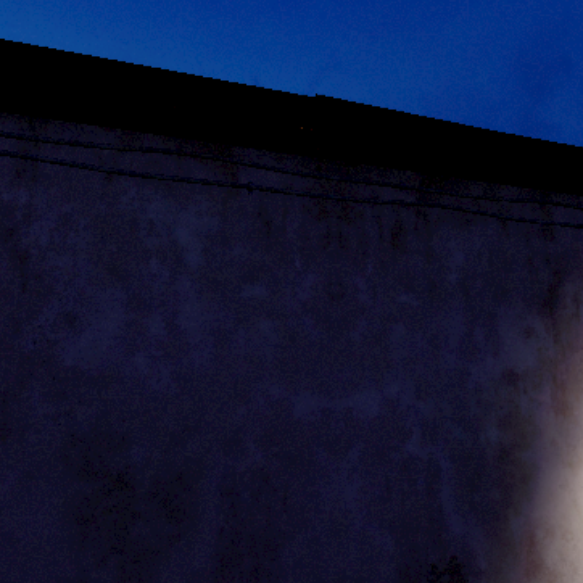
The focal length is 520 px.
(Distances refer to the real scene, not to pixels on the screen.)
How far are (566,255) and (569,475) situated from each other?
48.1 inches

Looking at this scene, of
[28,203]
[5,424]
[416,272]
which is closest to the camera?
[5,424]

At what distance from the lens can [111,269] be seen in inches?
87.2

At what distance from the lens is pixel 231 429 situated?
2.19 metres

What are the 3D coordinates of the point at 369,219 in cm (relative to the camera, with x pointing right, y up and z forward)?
(40, 35, 255)

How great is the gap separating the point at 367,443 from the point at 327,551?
491 millimetres

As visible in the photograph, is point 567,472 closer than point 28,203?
No

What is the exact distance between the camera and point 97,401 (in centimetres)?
210

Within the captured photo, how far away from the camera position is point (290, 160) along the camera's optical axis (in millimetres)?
2506

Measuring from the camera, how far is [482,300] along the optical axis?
8.58 feet

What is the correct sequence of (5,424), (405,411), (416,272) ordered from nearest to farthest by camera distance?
(5,424)
(405,411)
(416,272)

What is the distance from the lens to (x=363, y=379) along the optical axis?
2.37 metres

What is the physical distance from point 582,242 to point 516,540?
1.70 meters

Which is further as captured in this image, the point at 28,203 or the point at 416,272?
the point at 416,272

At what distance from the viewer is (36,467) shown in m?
2.01

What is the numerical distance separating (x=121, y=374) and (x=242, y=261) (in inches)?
27.1

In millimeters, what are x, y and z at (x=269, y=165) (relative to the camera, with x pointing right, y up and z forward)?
(-88, 586, 2477)

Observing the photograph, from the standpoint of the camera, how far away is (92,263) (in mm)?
2203

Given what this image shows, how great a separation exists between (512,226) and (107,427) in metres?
2.24

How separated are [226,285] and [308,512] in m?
1.05

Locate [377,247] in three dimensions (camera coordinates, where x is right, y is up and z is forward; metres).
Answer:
(0.44, 0.21, 2.53)

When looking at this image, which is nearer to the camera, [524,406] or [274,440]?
[274,440]

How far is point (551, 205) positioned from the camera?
2.85 metres
